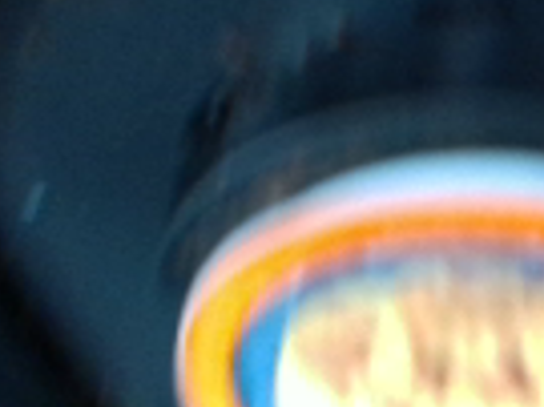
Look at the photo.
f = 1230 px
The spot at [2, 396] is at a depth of 5 in.
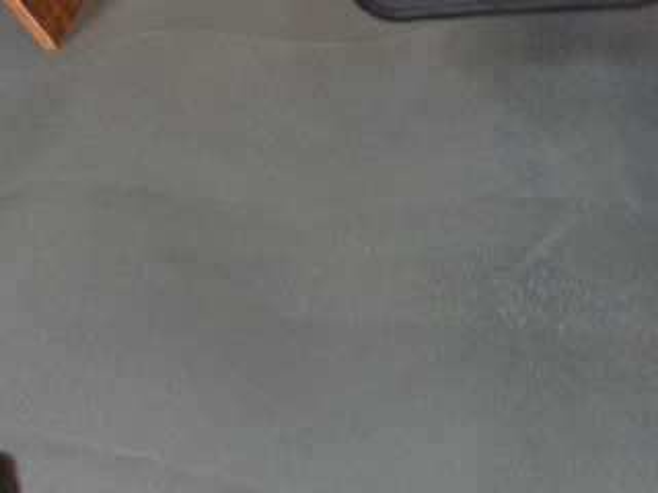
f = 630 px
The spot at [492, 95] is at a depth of 13 in.
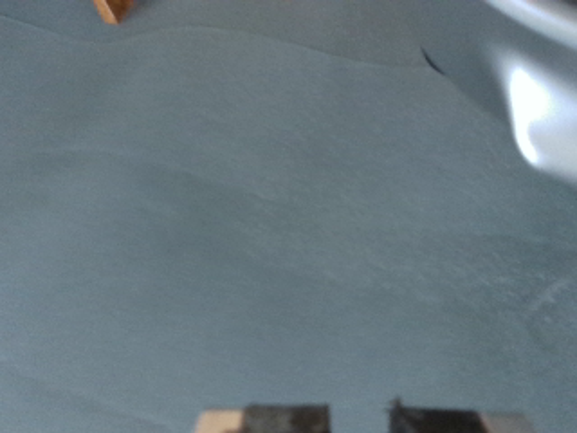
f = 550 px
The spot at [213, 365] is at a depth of 11 in.
